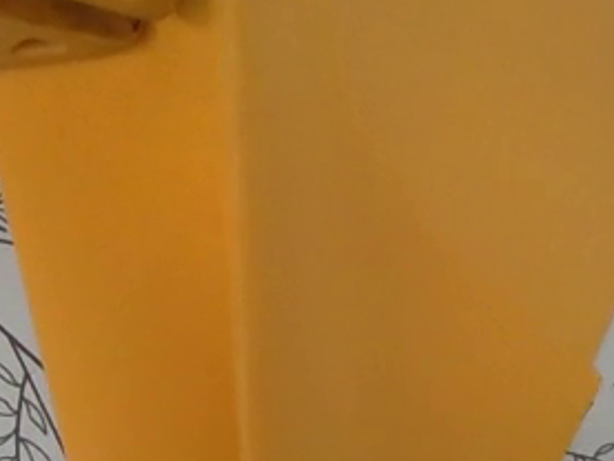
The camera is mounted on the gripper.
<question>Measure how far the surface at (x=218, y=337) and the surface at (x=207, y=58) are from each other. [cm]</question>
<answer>Just about 3.8 centimeters.</answer>
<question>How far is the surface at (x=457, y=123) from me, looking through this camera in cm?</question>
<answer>Its depth is about 11.9 centimeters.</answer>
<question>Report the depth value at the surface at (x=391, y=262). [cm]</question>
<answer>Roughly 11.3 centimeters.</answer>
